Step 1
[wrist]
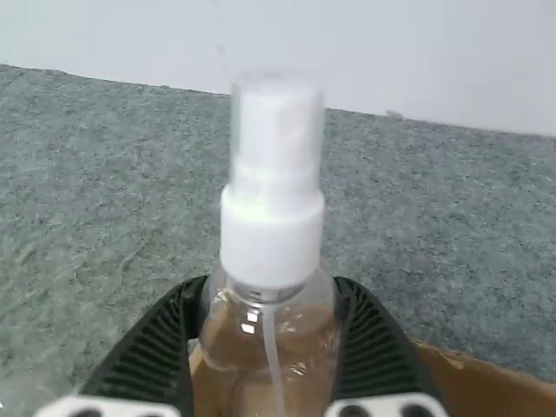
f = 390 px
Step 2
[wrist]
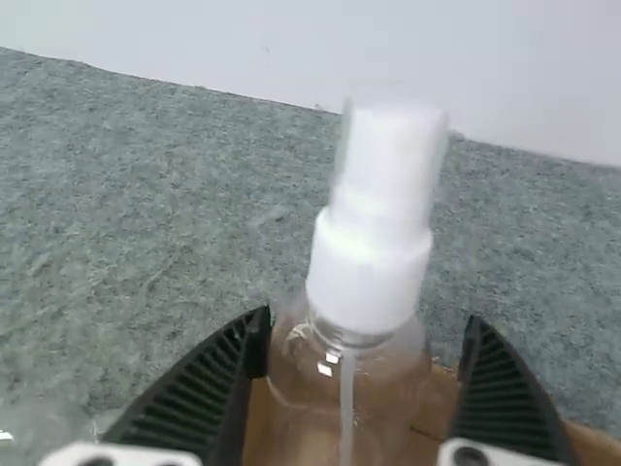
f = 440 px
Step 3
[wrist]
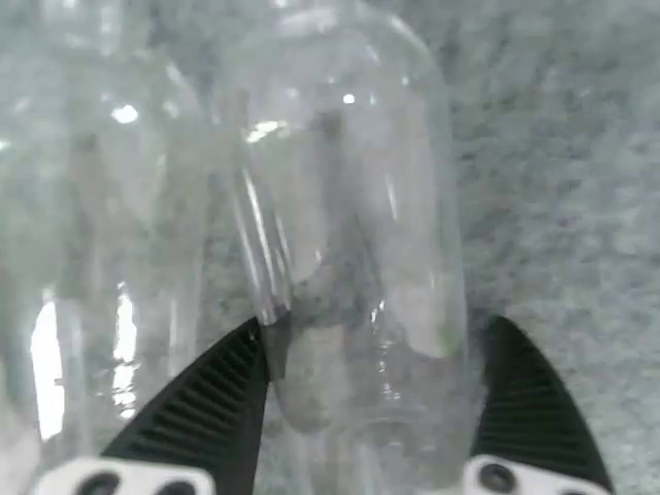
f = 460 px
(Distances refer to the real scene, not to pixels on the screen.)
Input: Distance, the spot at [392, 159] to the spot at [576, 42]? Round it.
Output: Just about 5 cm.
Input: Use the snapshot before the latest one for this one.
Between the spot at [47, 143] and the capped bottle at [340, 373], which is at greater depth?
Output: The spot at [47, 143] is the farther one.
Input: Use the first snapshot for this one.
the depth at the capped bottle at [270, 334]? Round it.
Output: Its depth is about 12 cm.
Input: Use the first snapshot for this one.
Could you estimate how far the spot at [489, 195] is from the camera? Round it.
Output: I'd estimate 34 cm.
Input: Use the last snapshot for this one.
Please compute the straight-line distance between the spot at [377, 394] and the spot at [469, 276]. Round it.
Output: ~4 cm
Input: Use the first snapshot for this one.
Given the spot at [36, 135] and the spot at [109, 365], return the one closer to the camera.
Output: Should be the spot at [109, 365].
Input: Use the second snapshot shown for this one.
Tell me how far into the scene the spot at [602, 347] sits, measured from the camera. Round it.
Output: Maybe 28 cm.
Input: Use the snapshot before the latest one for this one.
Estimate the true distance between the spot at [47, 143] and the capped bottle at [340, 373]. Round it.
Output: Somewhere around 37 cm.
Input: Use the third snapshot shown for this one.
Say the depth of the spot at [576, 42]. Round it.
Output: I'd say 10 cm.
